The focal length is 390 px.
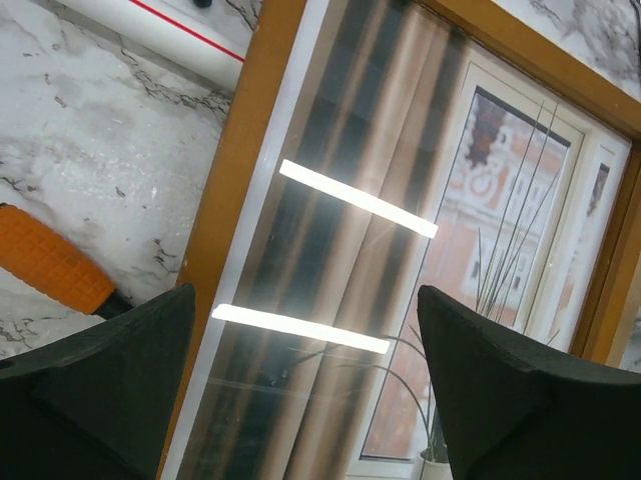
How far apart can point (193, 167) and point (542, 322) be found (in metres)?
0.29

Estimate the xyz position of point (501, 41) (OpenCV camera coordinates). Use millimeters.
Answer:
(116, -133, 253)

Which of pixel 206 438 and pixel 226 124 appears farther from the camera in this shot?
pixel 206 438

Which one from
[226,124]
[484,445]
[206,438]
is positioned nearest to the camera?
[484,445]

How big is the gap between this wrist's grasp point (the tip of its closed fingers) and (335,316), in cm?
9.9

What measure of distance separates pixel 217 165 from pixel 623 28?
1.401 ft

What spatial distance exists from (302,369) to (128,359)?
6.07 inches

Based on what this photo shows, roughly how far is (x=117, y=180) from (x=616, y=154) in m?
0.38

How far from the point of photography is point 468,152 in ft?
0.87

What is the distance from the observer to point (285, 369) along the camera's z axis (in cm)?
23.6

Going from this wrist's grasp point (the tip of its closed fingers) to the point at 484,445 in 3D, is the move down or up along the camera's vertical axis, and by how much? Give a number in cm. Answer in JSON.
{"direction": "down", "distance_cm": 2.7}

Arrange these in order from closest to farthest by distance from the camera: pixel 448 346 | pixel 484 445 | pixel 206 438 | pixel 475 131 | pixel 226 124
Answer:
1. pixel 484 445
2. pixel 448 346
3. pixel 226 124
4. pixel 206 438
5. pixel 475 131

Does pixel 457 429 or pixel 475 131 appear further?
pixel 475 131

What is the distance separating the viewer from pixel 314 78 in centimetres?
22.1

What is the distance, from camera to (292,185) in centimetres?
22.3

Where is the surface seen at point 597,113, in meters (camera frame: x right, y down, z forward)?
(0.212, -0.102, 0.301)

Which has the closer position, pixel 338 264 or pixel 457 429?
pixel 457 429

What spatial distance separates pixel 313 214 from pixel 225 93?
3.60 inches

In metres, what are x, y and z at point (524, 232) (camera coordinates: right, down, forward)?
(0.151, -0.009, 0.295)

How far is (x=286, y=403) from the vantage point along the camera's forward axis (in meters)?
0.24

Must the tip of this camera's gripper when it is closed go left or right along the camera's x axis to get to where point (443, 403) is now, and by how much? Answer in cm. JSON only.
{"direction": "right", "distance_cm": 4.3}

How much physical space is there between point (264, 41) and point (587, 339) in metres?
0.33

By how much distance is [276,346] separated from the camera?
232 mm

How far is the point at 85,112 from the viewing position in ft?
0.69

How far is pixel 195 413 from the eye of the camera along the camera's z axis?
22.1 centimetres

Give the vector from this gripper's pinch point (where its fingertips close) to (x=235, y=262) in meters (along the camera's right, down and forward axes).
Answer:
(-0.042, -0.009, 0.068)

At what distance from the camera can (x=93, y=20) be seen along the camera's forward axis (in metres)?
0.21
